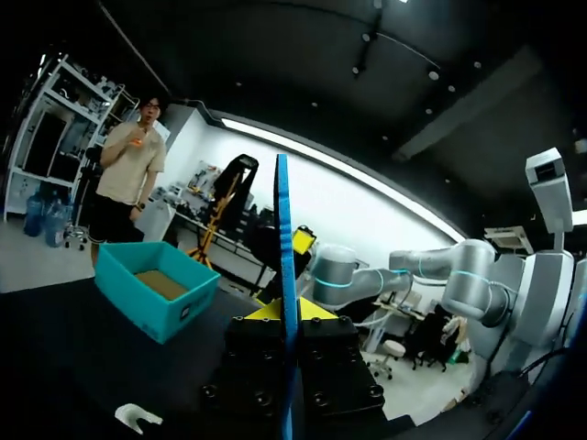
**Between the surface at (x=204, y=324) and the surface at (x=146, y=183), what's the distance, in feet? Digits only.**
3.9

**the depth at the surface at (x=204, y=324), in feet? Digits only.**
1.8

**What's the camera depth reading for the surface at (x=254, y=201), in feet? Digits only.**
10.6

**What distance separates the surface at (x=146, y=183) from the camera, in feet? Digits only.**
3.7

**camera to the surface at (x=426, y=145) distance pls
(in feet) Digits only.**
6.7

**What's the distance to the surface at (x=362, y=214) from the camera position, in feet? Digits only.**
10.7

